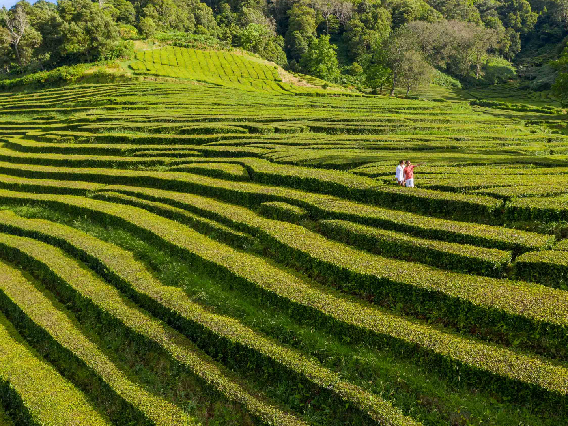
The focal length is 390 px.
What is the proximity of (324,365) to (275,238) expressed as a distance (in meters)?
4.60

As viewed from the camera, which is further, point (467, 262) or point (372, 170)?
point (372, 170)

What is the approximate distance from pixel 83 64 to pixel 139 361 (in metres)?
56.3

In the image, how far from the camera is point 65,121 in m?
31.6

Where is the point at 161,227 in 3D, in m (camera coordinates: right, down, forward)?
(-4.43, 0.52, 13.67)

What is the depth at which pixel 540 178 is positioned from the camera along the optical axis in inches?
563

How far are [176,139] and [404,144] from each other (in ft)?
44.1

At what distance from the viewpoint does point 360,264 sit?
10.2 m

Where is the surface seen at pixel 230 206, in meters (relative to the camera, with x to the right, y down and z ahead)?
(-2.13, -0.27, 15.17)

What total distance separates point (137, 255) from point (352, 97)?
40941 millimetres

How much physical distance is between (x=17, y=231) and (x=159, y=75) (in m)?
39.8

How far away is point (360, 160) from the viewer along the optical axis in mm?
17243

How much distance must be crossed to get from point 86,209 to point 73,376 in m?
8.71

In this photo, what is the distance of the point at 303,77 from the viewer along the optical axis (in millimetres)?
61970

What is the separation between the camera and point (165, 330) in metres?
9.45

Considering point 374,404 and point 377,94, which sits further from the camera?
point 377,94

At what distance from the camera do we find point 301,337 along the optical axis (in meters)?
8.81

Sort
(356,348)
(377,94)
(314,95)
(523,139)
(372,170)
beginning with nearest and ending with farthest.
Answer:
(356,348) < (372,170) < (523,139) < (314,95) < (377,94)

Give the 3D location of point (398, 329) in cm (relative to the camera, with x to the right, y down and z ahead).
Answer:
(238, 245, 832)

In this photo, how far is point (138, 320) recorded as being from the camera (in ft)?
31.8

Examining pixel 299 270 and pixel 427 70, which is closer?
pixel 299 270

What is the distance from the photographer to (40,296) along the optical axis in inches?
446

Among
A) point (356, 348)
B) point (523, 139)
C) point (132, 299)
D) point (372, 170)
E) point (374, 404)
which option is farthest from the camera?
point (523, 139)
